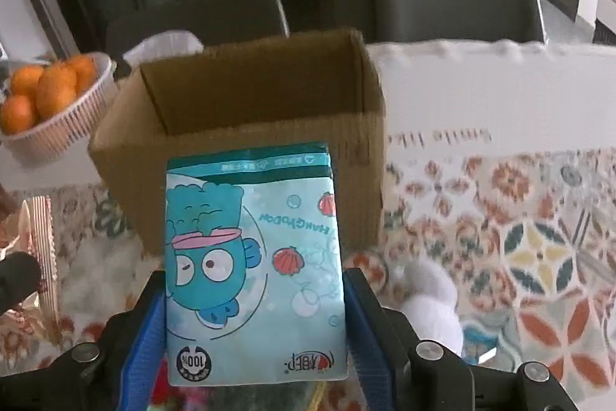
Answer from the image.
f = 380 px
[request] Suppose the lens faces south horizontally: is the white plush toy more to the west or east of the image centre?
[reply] west
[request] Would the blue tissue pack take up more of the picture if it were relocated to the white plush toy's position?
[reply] no
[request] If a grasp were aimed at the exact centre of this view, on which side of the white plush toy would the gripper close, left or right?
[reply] left
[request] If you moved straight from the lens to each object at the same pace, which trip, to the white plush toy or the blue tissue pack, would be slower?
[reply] the white plush toy
